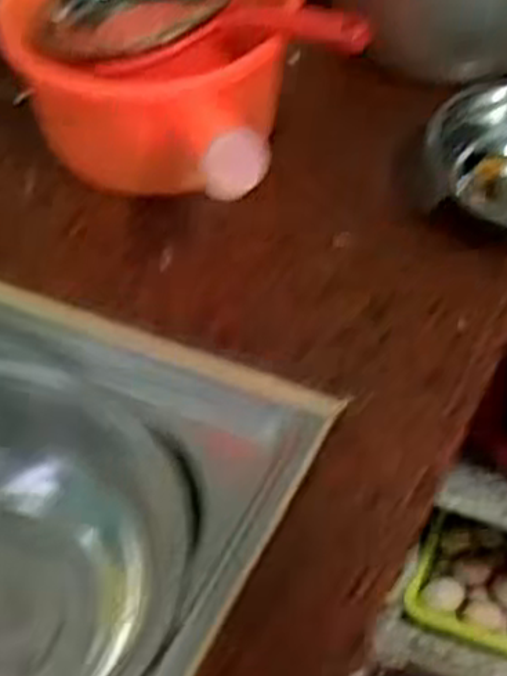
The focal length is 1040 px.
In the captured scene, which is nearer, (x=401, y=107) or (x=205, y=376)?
(x=205, y=376)

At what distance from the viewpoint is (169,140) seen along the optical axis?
2.494 feet

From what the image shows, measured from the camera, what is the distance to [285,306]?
0.736 m

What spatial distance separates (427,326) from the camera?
718 mm

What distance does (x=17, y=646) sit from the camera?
70.7cm

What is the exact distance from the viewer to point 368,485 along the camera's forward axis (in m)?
0.629

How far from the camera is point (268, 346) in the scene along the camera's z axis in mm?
722

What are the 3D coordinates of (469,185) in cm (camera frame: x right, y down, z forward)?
(15.5, -10.7, 78.5)

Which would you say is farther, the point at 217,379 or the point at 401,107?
the point at 401,107

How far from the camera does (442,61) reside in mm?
885

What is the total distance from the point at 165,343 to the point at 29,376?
0.108 meters

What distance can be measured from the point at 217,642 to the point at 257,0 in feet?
1.506

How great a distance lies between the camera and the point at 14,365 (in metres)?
0.764

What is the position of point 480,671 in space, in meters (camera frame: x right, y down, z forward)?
(0.300, 0.440, 1.345)

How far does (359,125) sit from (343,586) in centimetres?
42.0

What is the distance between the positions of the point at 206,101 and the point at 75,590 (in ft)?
1.186

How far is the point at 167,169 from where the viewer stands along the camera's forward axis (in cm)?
80.0

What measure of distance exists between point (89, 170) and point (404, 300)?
268mm

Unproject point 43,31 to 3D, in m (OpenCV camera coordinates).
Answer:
(-0.152, -0.217, 0.781)

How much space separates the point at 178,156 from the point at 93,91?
7.9cm
